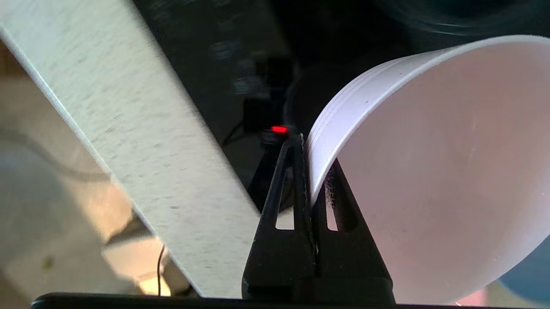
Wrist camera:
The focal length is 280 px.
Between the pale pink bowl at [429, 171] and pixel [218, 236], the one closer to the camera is the pale pink bowl at [429, 171].
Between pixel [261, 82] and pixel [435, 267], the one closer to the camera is pixel [435, 267].
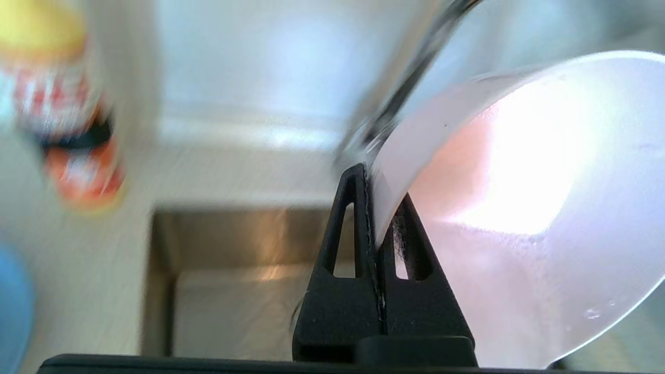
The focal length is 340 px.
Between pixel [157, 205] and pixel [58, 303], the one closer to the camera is pixel [58, 303].
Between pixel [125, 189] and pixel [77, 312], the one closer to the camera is pixel [77, 312].
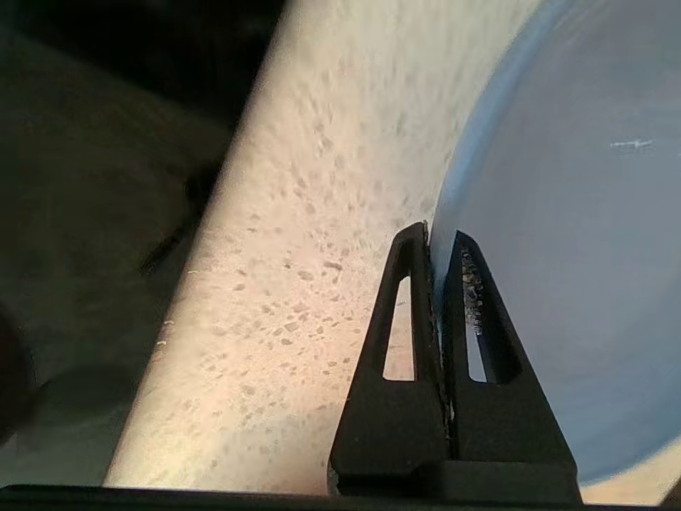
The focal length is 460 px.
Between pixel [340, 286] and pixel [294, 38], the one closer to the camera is pixel [294, 38].
